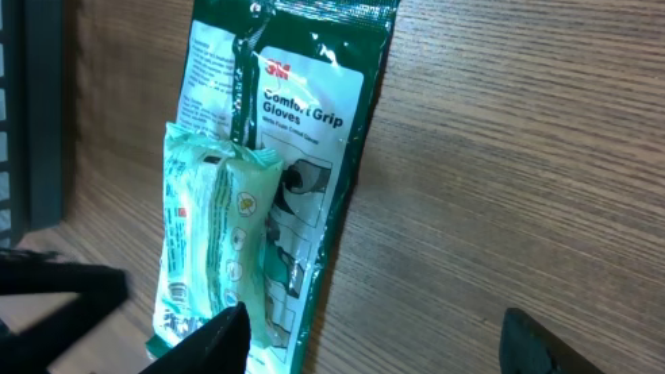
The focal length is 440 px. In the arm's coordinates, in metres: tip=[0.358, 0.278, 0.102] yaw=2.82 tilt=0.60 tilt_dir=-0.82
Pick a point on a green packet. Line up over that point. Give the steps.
Green packet: pixel (292, 24)
Where the gripper would land: (508, 215)
Gap right in the picture ≈ -0.114 m
Gap up in the picture ≈ 0.088 m
Picture right, in the arm's axes = (cos(yaw), sin(yaw)) = (cos(2.82), sin(2.82)) = (-0.949, 0.316)
Picture up, in the arm's axes = (-sin(yaw), cos(yaw)) = (-0.316, -0.949)
Move = gap right × picture right + gap up × picture up = -0.114 × (-0.949, 0.316) + 0.088 × (-0.316, -0.949) = (0.080, -0.120) m
Target = tip + move = (0.358, 0.278) + (0.080, -0.120) = (0.438, 0.158) m
Distance to move = √(0.080² + (-0.120)²) = 0.144 m
Lined up before moving (within 0.02 m)? 0.144 ≥ 0.02, so no
